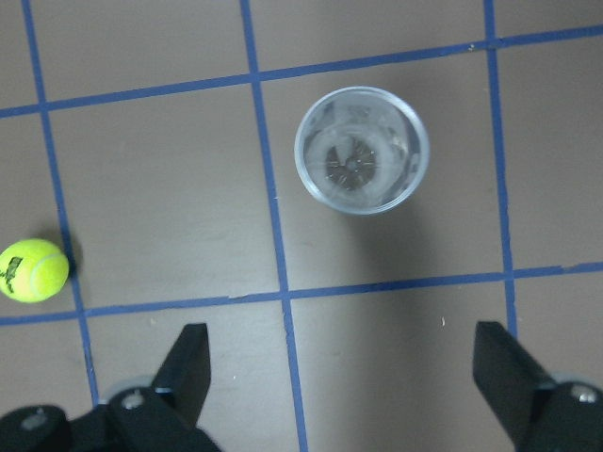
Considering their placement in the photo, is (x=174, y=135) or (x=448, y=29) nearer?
(x=448, y=29)

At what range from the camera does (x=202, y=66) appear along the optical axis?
1.530 feet

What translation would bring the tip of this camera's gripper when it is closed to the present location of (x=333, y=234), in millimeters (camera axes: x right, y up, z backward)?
(14, 28, -319)

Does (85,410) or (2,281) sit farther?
(85,410)

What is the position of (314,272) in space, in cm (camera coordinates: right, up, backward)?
(0.5, -5.3, -48.5)

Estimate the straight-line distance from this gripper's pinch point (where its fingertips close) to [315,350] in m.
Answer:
0.352

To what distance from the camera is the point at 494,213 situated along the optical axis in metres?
0.461

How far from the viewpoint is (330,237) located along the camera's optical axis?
479 mm

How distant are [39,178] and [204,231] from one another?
0.652 feet

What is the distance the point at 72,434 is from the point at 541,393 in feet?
0.357

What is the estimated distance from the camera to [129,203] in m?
0.492

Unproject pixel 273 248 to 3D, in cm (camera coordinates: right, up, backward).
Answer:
(-3.9, -2.6, -48.5)

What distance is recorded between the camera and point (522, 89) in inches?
17.49

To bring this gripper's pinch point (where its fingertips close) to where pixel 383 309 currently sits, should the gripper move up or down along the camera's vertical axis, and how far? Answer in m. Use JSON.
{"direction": "down", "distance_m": 0.054}

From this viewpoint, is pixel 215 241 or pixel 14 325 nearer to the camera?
pixel 215 241

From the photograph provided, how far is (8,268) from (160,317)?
0.161 metres

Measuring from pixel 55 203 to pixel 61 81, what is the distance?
0.136m

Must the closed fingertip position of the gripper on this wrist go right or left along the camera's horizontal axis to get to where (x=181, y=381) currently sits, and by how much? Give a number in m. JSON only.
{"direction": "left", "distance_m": 0.045}

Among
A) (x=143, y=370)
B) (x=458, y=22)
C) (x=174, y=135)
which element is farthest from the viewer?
(x=143, y=370)

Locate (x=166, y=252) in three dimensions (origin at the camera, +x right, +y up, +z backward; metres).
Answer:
(-0.161, -0.032, -0.496)

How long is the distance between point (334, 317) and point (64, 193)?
335 millimetres

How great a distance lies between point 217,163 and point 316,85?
0.440 ft

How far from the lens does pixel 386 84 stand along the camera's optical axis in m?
0.454

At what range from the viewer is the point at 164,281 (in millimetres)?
500

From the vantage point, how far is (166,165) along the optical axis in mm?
483

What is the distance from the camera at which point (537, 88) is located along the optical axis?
0.443 metres

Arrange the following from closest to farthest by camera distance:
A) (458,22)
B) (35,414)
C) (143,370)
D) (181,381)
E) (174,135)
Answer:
1. (35,414)
2. (181,381)
3. (458,22)
4. (174,135)
5. (143,370)
